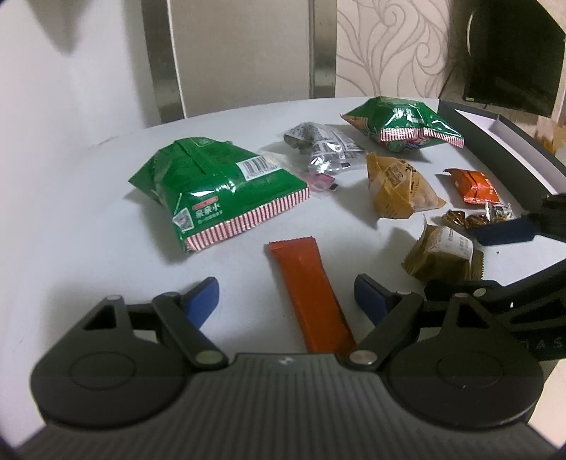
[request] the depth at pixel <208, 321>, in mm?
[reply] 141 mm
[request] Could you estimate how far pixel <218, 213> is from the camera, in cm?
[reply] 15.9 cm
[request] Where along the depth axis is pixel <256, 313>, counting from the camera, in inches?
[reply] 5.7 in
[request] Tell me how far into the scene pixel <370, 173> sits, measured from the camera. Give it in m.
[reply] 0.202 m
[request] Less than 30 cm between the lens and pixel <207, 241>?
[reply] yes
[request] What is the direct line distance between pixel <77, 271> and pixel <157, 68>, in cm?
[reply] 40.4 cm
